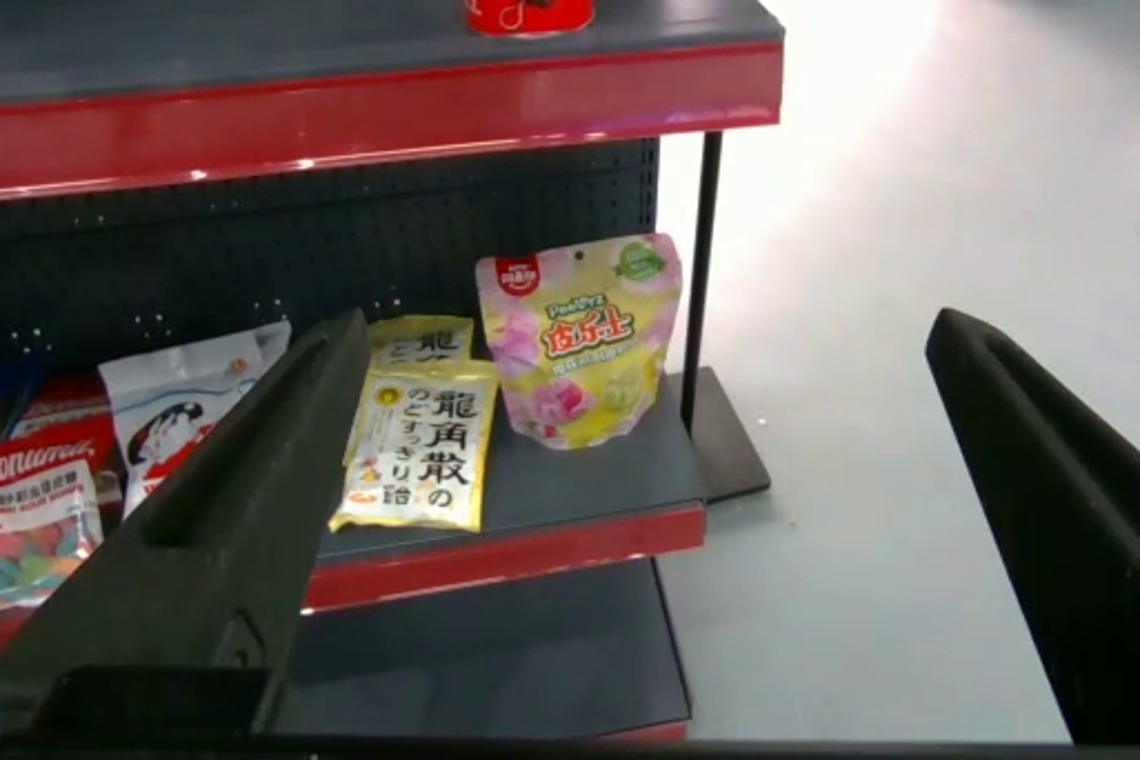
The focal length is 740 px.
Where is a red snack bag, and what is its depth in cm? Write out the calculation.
Position in the image: (36, 527)
Edge pixels: (19, 605), (45, 429)
Apparent span = √((45 − 19)² + (605 − 429)²) = 178 px
Physical span ≈ 16.1 cm
Distance from the camera = focal length × physical span / apparent span = 740 × 16.1 / 178 = 66.9 cm
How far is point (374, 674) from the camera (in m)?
0.966
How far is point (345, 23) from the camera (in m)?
0.378
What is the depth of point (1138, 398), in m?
1.539
